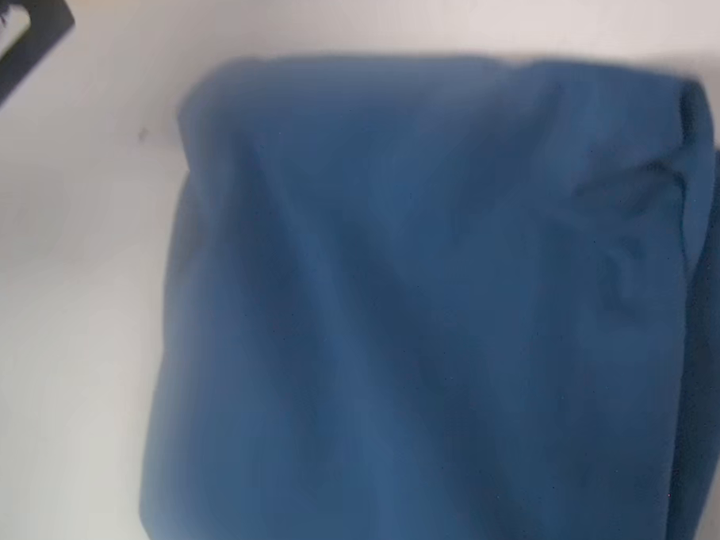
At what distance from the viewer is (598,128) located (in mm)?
167

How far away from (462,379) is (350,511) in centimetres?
5.8

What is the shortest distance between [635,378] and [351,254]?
4.20 inches

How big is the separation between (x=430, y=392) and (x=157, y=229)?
214 millimetres

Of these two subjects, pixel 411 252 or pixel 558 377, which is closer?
pixel 558 377

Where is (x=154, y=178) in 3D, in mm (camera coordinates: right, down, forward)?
(-120, -48, 339)

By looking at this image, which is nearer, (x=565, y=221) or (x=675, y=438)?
(x=675, y=438)

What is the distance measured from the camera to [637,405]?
0.463 feet

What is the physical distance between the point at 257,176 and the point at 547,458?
16.7cm

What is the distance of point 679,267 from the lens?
14.5cm

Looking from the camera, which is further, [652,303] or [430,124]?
[430,124]

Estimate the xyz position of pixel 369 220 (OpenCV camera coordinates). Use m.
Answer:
(0.005, -0.016, 0.207)

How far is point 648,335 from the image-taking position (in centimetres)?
14.4

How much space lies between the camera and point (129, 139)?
367 millimetres

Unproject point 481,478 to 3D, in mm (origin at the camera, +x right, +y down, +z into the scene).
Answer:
(38, 60, 154)

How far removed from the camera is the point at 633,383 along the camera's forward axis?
14.3 centimetres

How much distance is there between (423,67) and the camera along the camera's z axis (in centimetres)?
22.7

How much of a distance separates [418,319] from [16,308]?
1.124 ft

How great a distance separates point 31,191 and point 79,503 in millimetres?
234

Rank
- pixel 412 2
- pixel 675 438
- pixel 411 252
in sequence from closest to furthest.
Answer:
1. pixel 675 438
2. pixel 411 252
3. pixel 412 2

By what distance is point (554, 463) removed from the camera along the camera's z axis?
147 mm

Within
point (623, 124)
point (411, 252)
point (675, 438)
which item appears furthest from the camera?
point (411, 252)

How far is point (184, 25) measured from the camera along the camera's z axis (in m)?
0.364
